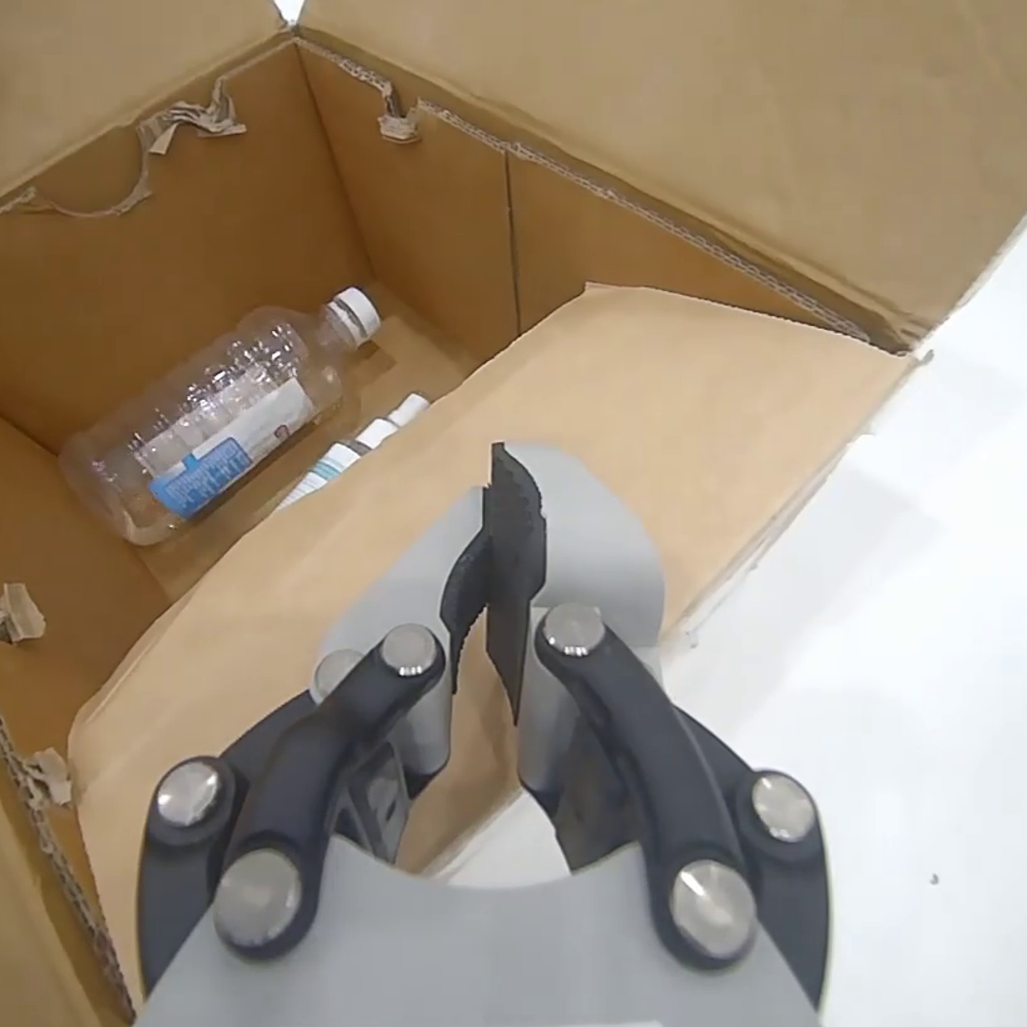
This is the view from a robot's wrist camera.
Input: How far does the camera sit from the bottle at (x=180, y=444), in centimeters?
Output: 30.3 centimetres.
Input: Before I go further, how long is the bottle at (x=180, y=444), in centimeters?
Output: 18.2 centimetres.
